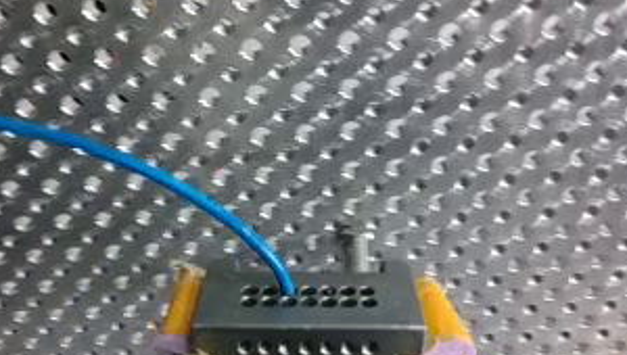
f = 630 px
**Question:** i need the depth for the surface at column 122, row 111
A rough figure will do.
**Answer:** 274 mm

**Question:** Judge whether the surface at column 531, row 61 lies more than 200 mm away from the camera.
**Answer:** yep

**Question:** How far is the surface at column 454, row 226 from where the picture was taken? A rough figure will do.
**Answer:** 302 mm

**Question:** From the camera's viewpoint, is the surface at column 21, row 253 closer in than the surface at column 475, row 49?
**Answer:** nope

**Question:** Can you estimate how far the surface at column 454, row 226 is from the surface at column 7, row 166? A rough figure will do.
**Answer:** 211 mm

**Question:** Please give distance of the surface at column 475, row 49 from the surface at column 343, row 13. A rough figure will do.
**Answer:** 56 mm

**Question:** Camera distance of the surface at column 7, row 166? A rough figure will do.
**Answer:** 288 mm

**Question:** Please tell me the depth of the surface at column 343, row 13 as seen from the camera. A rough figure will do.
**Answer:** 251 mm

